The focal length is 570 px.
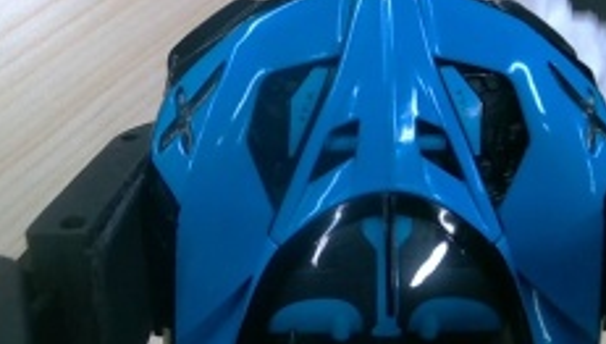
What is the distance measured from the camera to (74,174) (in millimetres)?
212

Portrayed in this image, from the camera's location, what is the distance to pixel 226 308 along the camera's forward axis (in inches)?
2.91

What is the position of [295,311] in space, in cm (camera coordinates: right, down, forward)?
(-0.1, 1.7, 7.2)

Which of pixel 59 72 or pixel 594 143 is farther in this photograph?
pixel 59 72

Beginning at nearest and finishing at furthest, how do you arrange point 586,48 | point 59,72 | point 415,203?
point 415,203, point 586,48, point 59,72

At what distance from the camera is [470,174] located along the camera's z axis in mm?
70

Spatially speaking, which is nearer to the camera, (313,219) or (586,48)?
(313,219)

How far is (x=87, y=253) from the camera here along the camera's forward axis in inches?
2.60

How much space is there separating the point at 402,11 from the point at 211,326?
0.154ft

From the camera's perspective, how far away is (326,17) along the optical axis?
0.235ft

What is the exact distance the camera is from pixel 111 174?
7.9cm

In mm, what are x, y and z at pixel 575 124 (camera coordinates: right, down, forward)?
(35, -6, 72)

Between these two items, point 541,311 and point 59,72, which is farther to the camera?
point 59,72

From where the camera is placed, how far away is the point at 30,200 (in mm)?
206

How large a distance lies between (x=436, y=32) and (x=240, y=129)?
0.028m

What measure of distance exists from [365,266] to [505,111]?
26 millimetres

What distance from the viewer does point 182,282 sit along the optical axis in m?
0.075

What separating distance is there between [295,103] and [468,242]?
0.027 m

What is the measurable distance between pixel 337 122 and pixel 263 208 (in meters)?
0.014

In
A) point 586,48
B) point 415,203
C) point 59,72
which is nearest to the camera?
point 415,203

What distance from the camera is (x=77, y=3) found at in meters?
0.250

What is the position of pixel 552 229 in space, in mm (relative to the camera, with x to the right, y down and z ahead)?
(32, 7, 73)

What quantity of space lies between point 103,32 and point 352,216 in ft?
0.680
